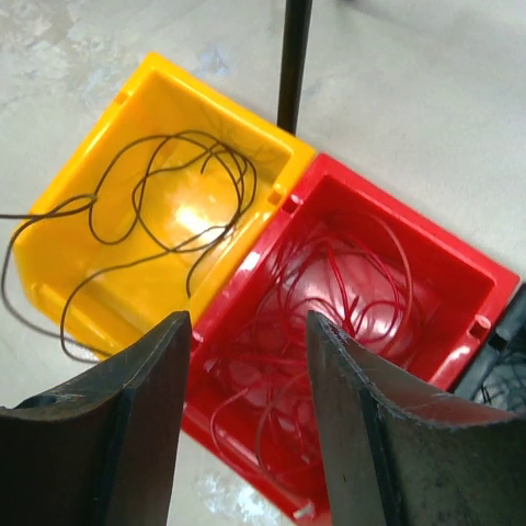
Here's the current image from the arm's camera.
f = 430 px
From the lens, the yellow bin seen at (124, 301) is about 0.31m away.
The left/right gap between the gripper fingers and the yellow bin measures 0.09m to the left.
